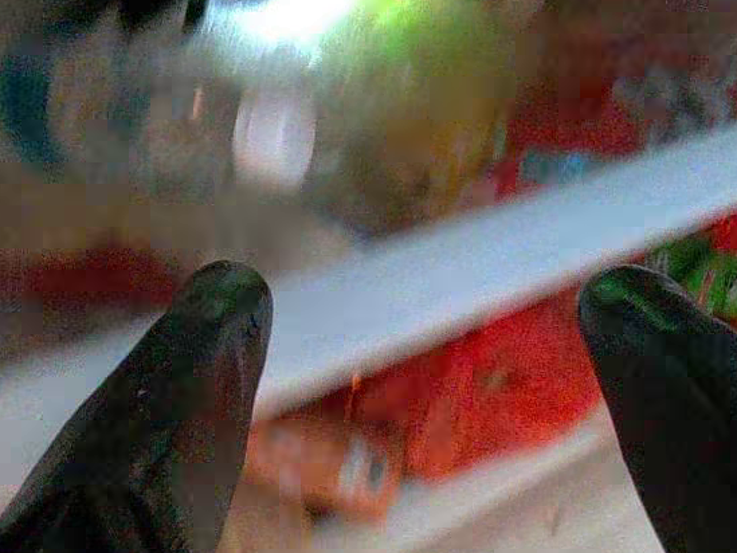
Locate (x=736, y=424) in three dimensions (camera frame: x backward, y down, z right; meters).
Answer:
(-0.061, 0.017, 0.042)

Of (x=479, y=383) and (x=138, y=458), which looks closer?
(x=138, y=458)

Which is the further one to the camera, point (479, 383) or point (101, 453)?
point (479, 383)

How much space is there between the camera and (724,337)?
7.0 centimetres

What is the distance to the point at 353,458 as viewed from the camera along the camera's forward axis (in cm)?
32.6

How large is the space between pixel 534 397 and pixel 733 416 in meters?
0.259

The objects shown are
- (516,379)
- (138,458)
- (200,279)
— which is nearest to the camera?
(138,458)

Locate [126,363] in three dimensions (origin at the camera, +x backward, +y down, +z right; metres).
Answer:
(-0.072, 0.011, -0.031)

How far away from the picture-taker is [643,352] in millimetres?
77

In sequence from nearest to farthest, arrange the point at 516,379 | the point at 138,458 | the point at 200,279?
1. the point at 138,458
2. the point at 200,279
3. the point at 516,379

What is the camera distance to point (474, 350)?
301 millimetres

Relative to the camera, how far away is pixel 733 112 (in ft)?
0.996

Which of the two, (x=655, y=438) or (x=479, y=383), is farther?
(x=479, y=383)

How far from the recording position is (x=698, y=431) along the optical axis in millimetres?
67

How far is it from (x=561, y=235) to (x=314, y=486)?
209 millimetres

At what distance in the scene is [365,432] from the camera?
1.091ft

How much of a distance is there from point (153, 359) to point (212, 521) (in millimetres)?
23

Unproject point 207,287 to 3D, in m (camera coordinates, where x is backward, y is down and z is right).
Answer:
(-0.089, 0.002, -0.026)

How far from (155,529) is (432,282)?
129 mm

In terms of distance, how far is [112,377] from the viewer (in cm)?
6.9

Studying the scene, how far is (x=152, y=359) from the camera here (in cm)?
7.1

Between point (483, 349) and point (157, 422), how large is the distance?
0.836ft

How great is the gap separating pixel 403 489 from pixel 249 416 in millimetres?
291
